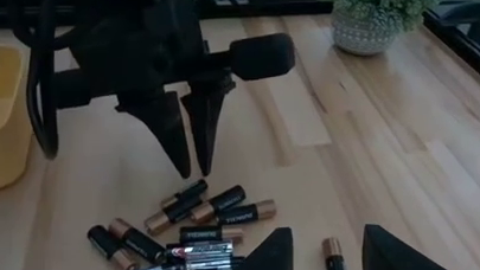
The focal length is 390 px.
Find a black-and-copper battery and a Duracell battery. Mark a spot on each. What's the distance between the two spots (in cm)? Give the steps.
Black-and-copper battery: at (230, 198), depth ≈ 32.4 cm
Duracell battery: at (107, 243), depth ≈ 28.3 cm
Difference across the image ≈ 9.1 cm
Depth difference = 32.4 − 28.3 = 4.1 cm
Distance = √(difference across the image² + depth difference²) = √(9.1² + 4.1²) = 10.0 cm
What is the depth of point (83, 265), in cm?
28.1
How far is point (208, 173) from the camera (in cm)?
32.9
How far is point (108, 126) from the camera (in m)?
0.391
